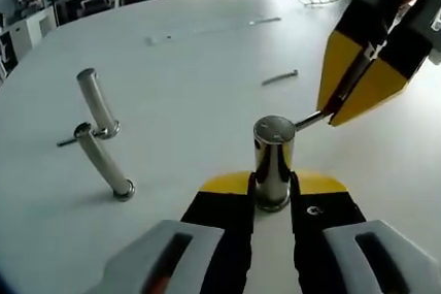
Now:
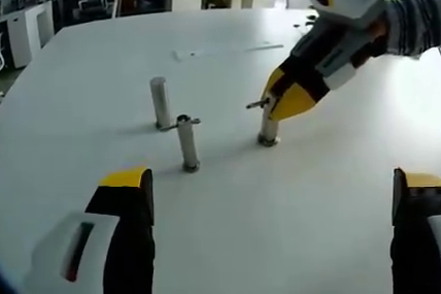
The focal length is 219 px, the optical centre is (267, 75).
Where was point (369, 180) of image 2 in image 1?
[396, 210]
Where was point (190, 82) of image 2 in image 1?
[155, 69]
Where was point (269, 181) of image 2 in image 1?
hidden
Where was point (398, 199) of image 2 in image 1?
on the gripper
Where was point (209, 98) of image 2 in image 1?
[172, 89]
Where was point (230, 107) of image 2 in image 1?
[195, 100]
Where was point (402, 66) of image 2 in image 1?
hidden
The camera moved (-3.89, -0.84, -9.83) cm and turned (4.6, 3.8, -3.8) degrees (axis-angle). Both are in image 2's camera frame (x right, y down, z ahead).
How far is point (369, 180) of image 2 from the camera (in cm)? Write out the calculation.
In image 1: (396, 210)
Lens distortion: too large to triangulate
Depth by eye ≈ 20.8 cm
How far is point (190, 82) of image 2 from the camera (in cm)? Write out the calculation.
In image 1: (155, 69)
Lens distortion: too large to triangulate
Depth by eye ≈ 36.5 cm
